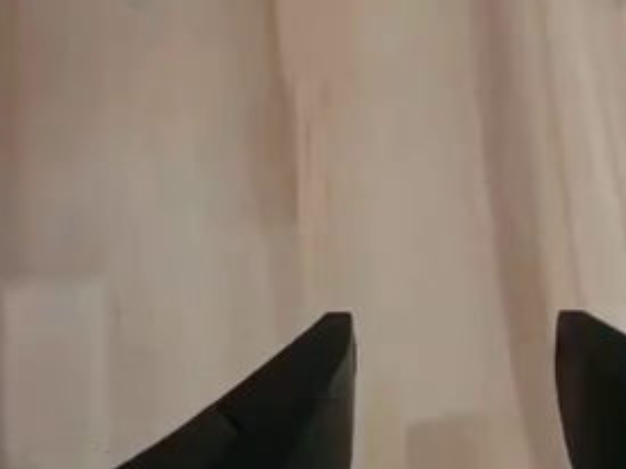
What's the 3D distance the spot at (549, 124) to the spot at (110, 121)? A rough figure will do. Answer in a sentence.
I get 247 mm.
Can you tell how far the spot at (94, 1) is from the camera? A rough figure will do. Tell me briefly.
About 371 mm.
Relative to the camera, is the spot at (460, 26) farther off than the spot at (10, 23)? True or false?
True
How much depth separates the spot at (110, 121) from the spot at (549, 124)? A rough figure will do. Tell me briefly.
Around 66 mm, I think.
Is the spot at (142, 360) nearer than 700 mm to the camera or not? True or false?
True
